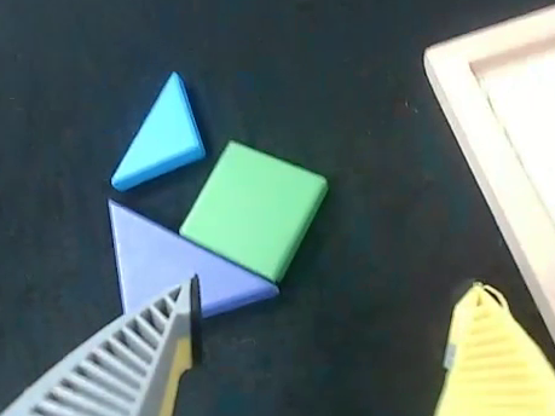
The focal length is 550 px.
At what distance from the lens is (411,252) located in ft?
0.53

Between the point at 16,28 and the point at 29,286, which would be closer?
the point at 29,286

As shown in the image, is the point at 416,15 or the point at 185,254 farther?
the point at 416,15

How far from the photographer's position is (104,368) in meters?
0.10

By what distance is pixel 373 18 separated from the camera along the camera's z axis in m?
0.19

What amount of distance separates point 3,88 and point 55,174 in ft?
0.17

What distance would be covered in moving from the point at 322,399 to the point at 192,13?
146mm

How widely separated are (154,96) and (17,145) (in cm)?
5.7

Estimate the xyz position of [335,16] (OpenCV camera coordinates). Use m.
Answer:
(0.020, -0.067, 0.195)

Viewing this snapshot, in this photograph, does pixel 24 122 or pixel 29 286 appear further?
pixel 24 122

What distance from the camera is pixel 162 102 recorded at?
18.6cm

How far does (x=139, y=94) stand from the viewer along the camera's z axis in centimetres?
20.1

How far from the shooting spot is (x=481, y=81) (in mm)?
174

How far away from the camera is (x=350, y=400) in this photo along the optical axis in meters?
0.15

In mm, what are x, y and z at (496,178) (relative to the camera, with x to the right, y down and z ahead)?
(59, -8, 157)

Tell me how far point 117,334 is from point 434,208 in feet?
0.33

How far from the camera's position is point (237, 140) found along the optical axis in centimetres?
18.5

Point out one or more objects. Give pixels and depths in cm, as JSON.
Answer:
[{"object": "green square", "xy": [252, 211], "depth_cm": 16.3}, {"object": "purple triangle", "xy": [167, 261], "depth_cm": 16.2}, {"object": "blue triangle", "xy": [161, 137], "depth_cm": 18.1}]
